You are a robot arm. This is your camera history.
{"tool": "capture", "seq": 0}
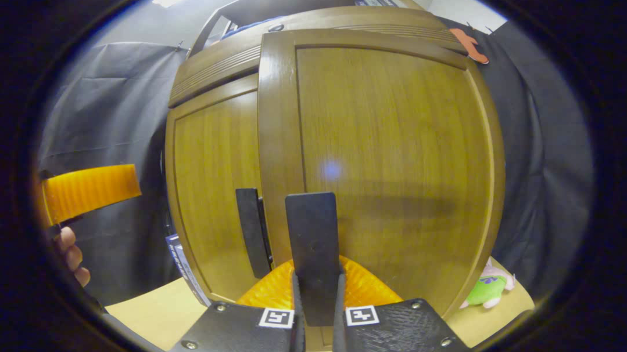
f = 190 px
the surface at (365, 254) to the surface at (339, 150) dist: 10.1 centimeters.
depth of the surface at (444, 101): 12.3 centimeters.
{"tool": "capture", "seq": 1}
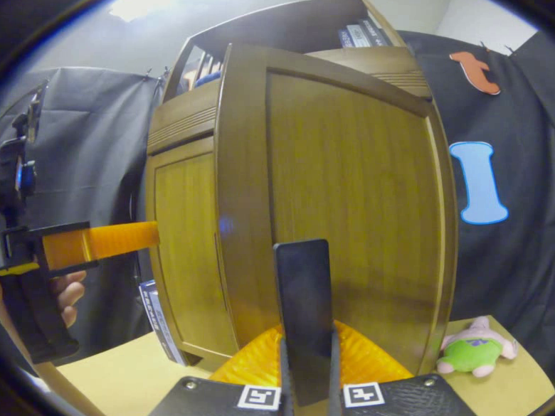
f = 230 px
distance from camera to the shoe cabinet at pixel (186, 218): 40.2 centimeters.
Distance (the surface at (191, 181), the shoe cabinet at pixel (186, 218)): 7.7 centimeters.
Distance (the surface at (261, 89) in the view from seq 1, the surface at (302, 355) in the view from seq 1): 21.1 centimeters.
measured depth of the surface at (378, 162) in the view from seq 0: 13.9 centimeters.
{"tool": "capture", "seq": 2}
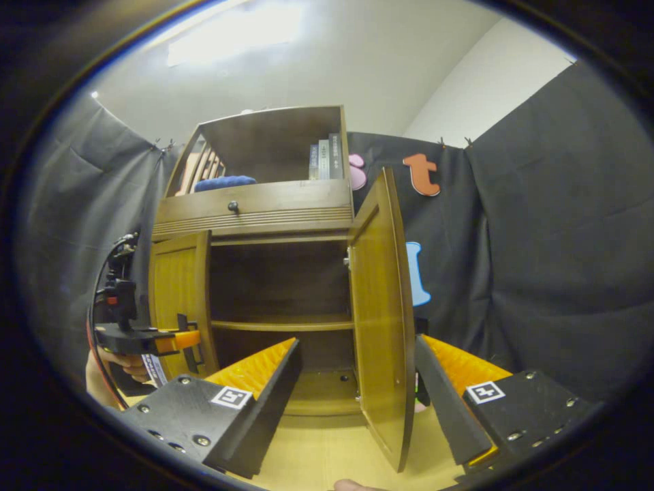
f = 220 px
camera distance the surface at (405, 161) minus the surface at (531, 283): 46.0 centimeters.
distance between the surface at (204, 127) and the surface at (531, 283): 152.7 centimeters.
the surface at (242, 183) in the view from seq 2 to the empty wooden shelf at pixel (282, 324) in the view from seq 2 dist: 42.3 centimeters.
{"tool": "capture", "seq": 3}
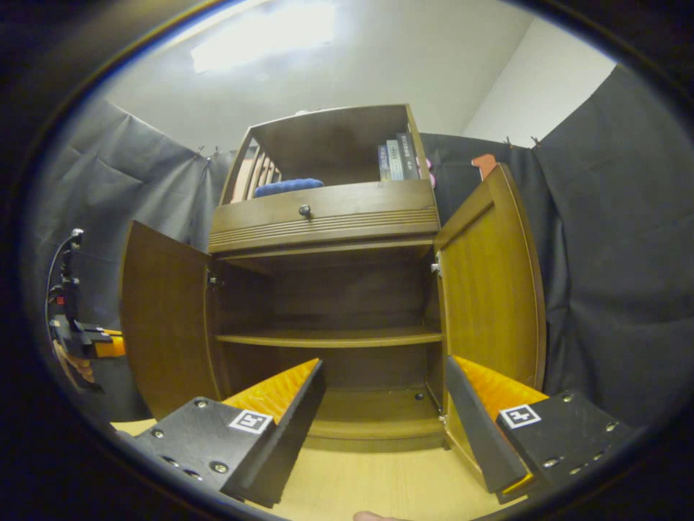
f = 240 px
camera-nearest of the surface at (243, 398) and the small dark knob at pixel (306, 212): The surface at (243, 398).
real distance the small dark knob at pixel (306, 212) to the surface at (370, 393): 69.6 centimeters.
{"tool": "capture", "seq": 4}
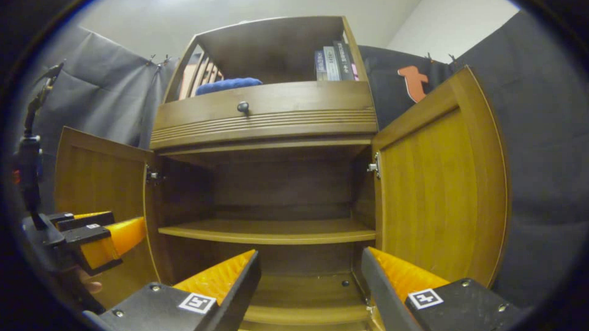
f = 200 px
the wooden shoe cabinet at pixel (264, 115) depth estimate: 40.3 centimeters.
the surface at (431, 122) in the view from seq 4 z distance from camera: 18.1 centimeters.
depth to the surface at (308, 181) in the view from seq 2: 52.6 centimeters.
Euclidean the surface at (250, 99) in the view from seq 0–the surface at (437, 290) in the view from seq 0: 36.7 centimeters.
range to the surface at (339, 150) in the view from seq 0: 14.2 centimeters.
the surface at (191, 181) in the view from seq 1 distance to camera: 39.8 centimeters.
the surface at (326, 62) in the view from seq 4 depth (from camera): 56.9 centimeters.
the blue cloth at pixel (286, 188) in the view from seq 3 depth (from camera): 55.0 centimeters.
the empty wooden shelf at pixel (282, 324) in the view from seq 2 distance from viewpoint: 47.5 centimeters.
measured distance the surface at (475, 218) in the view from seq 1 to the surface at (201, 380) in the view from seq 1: 76.7 centimeters.
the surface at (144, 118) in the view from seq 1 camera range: 78.0 centimeters.
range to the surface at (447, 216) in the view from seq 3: 86.6 centimeters.
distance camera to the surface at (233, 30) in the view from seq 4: 58.0 centimeters.
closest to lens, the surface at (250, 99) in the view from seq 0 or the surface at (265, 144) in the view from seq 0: The surface at (265, 144) in the view from seq 0.
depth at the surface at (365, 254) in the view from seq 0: 14.1 centimeters.
